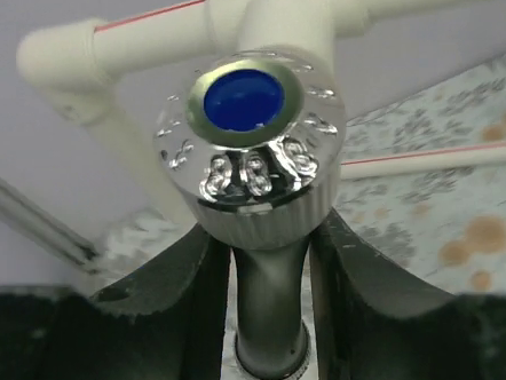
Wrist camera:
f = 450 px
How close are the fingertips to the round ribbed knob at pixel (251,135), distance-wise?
6.6cm
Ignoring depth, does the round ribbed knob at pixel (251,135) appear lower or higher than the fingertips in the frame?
higher
